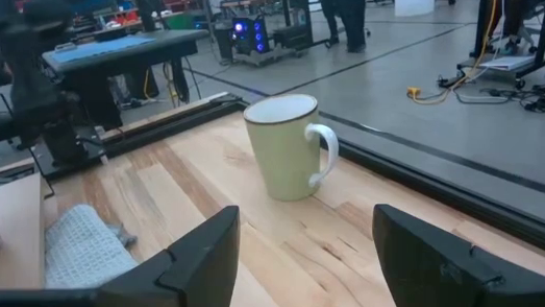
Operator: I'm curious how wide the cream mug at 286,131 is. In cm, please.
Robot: Approx. 10.1 centimeters.
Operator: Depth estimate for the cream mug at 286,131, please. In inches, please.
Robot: Approx. 15.3 inches.
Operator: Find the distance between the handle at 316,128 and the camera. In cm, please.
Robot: Approx. 39.3 centimeters.
